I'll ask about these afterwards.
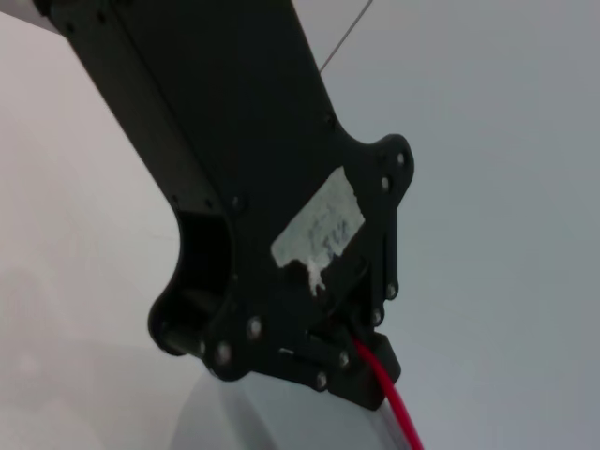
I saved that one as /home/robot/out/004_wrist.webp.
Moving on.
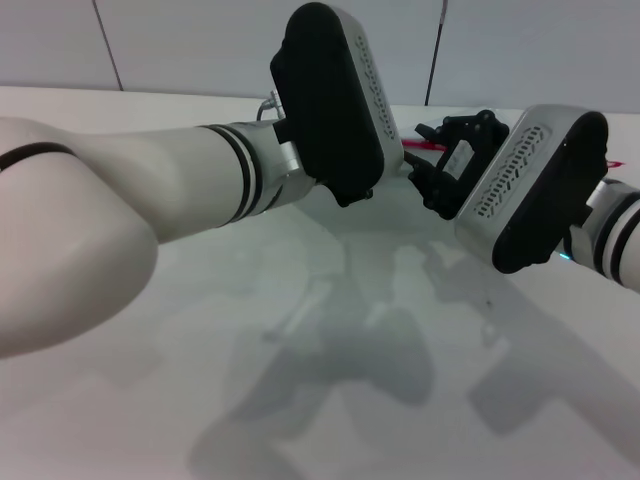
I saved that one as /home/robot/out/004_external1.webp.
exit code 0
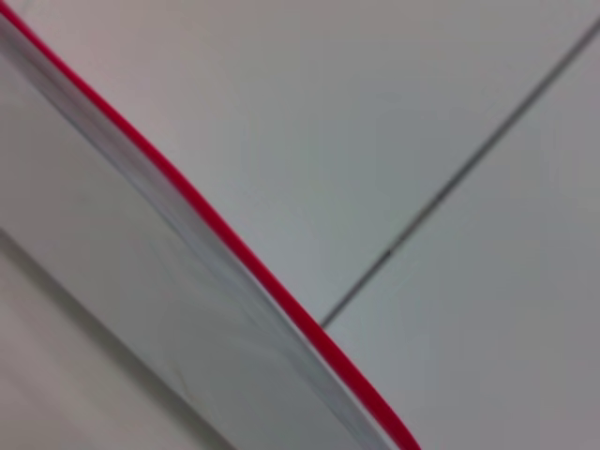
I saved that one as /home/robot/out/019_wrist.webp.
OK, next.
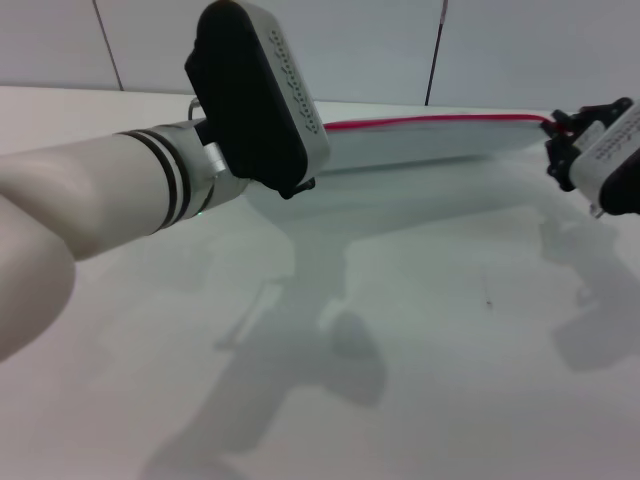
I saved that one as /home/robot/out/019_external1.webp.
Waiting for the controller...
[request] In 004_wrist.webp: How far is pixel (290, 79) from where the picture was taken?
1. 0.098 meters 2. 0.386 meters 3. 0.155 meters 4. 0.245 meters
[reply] 1.
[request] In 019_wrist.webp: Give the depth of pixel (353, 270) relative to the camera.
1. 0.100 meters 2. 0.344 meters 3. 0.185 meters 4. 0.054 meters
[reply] 2.
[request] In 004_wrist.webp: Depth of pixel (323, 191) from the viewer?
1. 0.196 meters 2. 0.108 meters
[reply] 2.
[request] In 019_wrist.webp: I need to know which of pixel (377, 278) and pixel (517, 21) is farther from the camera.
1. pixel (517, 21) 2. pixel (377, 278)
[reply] 2.
